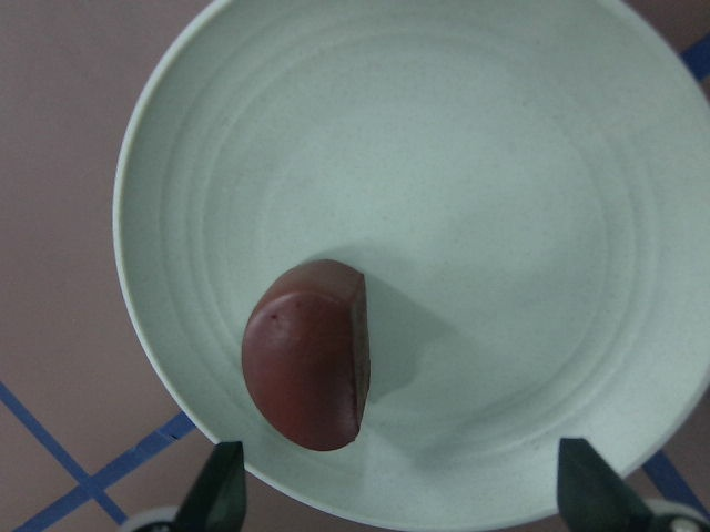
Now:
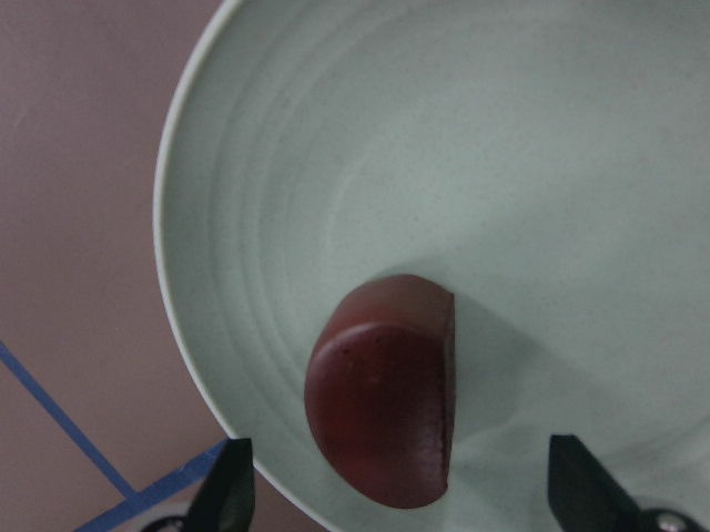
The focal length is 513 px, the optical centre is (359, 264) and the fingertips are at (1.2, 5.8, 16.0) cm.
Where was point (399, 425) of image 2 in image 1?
[317, 376]
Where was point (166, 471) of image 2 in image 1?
[119, 453]
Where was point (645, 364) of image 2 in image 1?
[513, 326]
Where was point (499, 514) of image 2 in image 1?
[410, 462]
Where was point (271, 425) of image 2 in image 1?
[215, 394]
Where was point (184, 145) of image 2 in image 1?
[140, 154]
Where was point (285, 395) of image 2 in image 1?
[227, 368]
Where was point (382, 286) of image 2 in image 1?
[304, 267]
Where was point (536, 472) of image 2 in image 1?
[438, 424]
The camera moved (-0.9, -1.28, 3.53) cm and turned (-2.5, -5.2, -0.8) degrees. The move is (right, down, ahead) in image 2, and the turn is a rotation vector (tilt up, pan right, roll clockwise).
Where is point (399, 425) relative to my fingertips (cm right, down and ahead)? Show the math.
Match in image 1: (317, 376)
Lens distortion: small
Corrected for the turn = (317, 376) rotated by (2.5, 5.2, 0.8) degrees = (362, 352)
Parallax in y = 352 - 425 = -73 px
Pixels from centre = 352 - 264 = 88 px
Depth = (focal length × move down - pixels from centre × move ahead) / parallax = (513 × (-1.28) - 88 × 3.53) / (-73) = (-656.64 - 310.64) / (-73) = -967.28 / (-73) = 13.3 cm
Right of the camera = (x - centre x) × depth / focal length = (399 - 359) × 13.3 / 513 = 1.0 cm
Down from the camera = (y - centre y) × depth / focal length = (425 - 264) × 13.3 / 513 = 4.2 cm
From the fingertips = (right, down, depth) - fingertips = (1.0, 4.2, 13.3) - (1.2, 5.8, 16.0) = (-0.2, -1.6, -2.7) cm
Would closing now pinch that exact spot? no
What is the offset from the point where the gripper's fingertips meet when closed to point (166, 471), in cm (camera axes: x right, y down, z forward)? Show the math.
Match in image 1: (119, 453)
Lens distortion: small
Corrected for the turn = (119, 453) rotated by (2.5, 5.2, 0.8) degrees = (174, 419)
Parallax in y = 419 - 471 = -52 px
Pixels from centre = 419 - 264 = 155 px
Depth = (focal length × move down - pixels from centre × move ahead) / parallax = (513 × (-1.28) - 155 × 3.53) / (-52) = (-656.64 - 547.15) / (-52) = -1203.79 / (-52) = 23.1 cm
Right of the camera = (x - centre x) × depth / focal length = (166 - 359) × 23.1 / 513 = -8.7 cm
Down from the camera = (y - centre y) × depth / focal length = (471 - 264) × 23.1 / 513 = 9.3 cm
From the fingertips = (right, down, depth) - fingertips = (-8.7, 9.3, 23.1) - (1.2, 5.8, 16.0) = (-9.9, 3.5, 7.1) cm
Would closing now pinch that exact spot? no
